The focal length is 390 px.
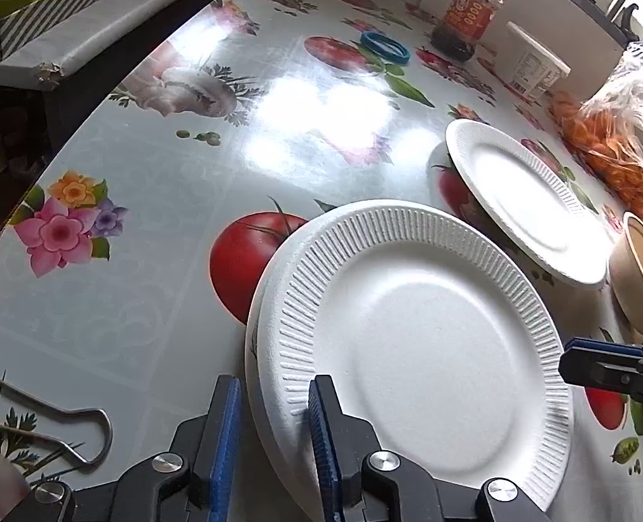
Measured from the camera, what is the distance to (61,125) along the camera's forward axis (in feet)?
0.91

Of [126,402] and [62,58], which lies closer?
[126,402]

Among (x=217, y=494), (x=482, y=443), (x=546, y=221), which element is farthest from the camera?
(x=546, y=221)

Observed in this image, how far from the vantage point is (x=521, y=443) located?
0.16 metres

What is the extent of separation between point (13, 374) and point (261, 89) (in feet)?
0.76

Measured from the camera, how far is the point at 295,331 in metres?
0.14

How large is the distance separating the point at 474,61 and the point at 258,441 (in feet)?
1.97

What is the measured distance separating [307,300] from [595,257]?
267 millimetres

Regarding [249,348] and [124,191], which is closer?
[249,348]

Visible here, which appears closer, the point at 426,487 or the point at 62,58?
the point at 426,487

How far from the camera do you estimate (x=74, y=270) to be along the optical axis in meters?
0.14

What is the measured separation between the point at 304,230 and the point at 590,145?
0.53m

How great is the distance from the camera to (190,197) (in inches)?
7.07

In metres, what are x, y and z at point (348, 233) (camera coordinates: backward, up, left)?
(-0.174, 0.012, -0.012)

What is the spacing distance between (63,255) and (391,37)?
0.44 m

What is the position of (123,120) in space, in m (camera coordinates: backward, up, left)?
(-0.189, 0.082, 0.108)

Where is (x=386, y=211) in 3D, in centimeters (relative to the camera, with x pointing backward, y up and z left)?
(-18.8, 2.4, -3.2)

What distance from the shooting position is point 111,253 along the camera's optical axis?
14.9cm

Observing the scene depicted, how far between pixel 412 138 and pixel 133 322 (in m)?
0.23

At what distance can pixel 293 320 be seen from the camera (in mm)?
141

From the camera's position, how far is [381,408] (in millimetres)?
146

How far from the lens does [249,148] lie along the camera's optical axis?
0.699ft

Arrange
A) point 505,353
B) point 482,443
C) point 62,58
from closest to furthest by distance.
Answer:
point 482,443, point 505,353, point 62,58
